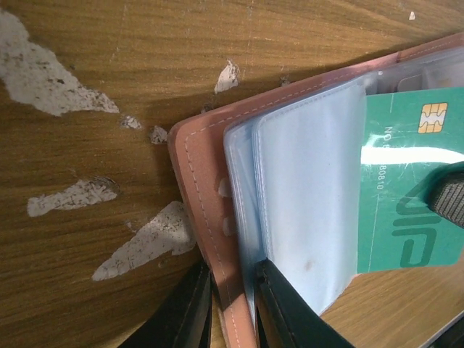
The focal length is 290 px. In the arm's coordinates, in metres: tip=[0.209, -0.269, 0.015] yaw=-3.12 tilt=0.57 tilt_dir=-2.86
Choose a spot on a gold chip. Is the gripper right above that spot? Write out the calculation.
Gold chip: pixel (433, 118)
Going straight down, the gripper lands at: (231, 277)
Error right in the picture ≈ 0.075 m
Error up in the picture ≈ 0.050 m
Picture right, in the arm's axes = (cos(yaw), sin(yaw)) = (cos(-3.12), sin(-3.12)) = (-1.000, -0.022)
Picture up, in the arm's axes = (-sin(yaw), cos(yaw)) = (0.022, -1.000)
Move = error right × picture right + error up × picture up = 0.075 × (-1.000, -0.022) + 0.050 × (0.022, -1.000) = (-0.074, -0.052) m
Goal = tip + move = (0.209, -0.269) + (-0.074, -0.052) = (0.135, -0.321) m
Length of the move = √((-0.074)² + (-0.052)²) = 0.090 m
Lined up (within 0.02 m)? 0.090 ≥ 0.02, so no
